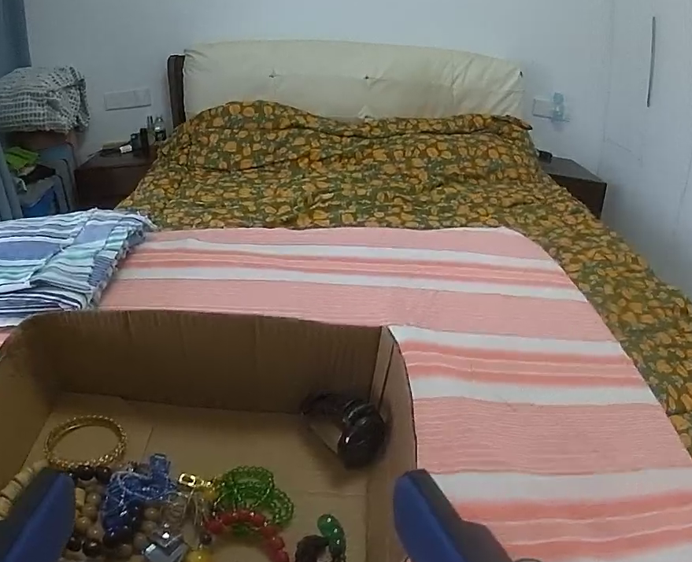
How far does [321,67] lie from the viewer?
2.11 metres

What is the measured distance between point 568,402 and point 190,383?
34.9 centimetres

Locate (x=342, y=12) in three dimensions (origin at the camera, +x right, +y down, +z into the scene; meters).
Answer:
(0.054, -1.312, 2.124)

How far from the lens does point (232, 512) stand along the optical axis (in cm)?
27.5

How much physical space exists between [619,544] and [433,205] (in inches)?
58.81

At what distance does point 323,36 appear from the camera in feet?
7.13

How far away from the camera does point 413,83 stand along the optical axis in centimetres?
216.9

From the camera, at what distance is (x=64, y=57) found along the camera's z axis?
206.4 centimetres

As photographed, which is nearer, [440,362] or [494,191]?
[440,362]

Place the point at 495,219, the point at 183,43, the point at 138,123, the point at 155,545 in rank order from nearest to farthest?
the point at 155,545 < the point at 495,219 < the point at 183,43 < the point at 138,123

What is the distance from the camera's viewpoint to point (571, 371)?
0.46 m

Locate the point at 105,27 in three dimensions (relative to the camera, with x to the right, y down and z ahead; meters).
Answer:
(-1.133, -1.354, 2.022)

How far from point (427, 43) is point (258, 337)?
230.5 centimetres

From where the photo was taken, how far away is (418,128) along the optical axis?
215.7cm

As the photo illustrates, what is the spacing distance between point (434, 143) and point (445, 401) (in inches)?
72.17

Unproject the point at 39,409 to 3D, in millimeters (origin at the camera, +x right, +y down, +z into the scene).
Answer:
(-254, 106, 337)

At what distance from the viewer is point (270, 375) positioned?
36.5 cm

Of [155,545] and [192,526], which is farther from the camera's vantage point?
[192,526]

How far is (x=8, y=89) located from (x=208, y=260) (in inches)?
79.08

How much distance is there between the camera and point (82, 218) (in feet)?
2.08

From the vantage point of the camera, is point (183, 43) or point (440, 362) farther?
point (183, 43)

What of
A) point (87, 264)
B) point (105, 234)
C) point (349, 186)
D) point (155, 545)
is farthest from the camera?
point (349, 186)

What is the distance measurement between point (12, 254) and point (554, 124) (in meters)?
2.69
